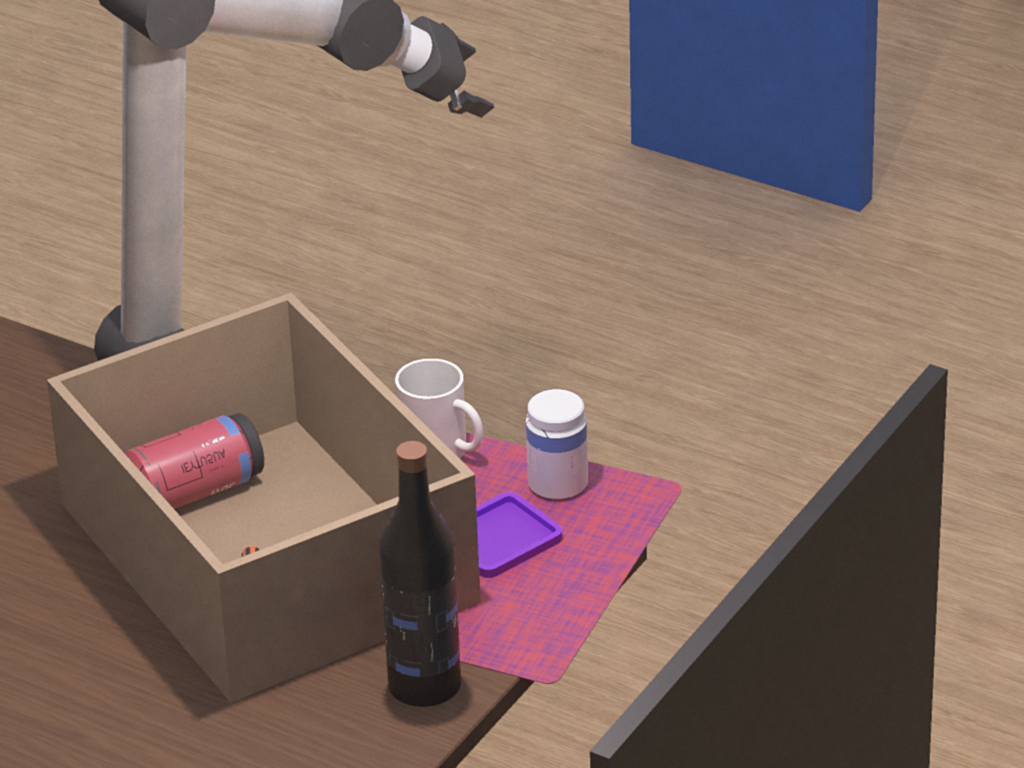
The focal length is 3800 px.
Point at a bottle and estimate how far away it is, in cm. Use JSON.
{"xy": [419, 590], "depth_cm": 381.3}
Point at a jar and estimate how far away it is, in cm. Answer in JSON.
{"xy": [201, 459], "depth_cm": 414.3}
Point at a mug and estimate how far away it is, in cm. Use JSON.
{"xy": [439, 402], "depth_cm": 418.0}
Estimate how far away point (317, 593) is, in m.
3.90
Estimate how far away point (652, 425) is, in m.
5.58
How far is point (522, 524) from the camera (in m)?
4.14
